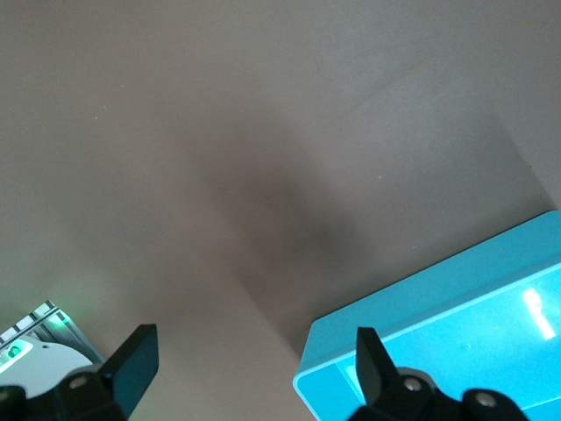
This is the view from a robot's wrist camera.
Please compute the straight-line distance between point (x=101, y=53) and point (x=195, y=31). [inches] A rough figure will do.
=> 4 in
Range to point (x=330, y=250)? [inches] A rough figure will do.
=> 16 in
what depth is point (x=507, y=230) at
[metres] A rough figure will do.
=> 0.36 m
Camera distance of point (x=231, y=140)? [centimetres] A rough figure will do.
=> 38 cm
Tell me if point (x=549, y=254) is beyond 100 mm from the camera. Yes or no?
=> yes
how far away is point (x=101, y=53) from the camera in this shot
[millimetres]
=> 372 mm
